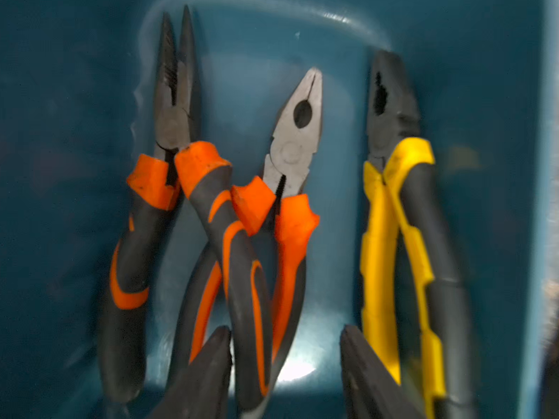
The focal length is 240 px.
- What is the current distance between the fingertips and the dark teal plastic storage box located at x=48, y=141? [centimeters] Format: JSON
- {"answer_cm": 10}
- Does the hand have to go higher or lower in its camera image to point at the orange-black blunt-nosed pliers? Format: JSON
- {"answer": "up"}
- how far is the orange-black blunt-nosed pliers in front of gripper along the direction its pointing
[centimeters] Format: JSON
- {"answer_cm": 5}
